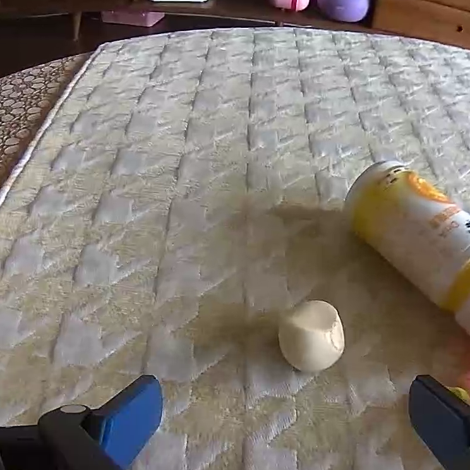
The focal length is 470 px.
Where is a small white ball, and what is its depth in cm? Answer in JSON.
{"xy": [310, 334], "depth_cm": 18.9}
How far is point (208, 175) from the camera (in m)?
0.285
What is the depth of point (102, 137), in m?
0.301
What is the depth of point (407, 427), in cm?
18.8
